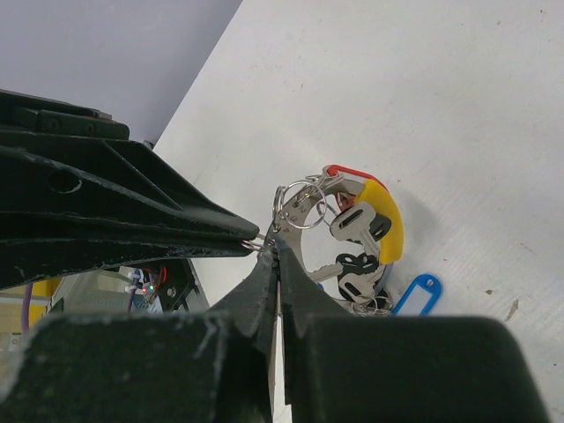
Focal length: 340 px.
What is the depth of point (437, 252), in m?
0.253
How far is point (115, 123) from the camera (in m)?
0.161
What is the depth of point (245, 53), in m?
0.539
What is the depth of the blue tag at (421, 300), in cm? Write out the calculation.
True span ≈ 2.2 cm
Opposite edges: (406, 290), (432, 308)
Span in the image = √((432 − 406)² + (308 − 290)²) = 32 px
Distance from the camera = focal length × true span / span in the image = 340 × 2.2 / 32 = 23.4 cm
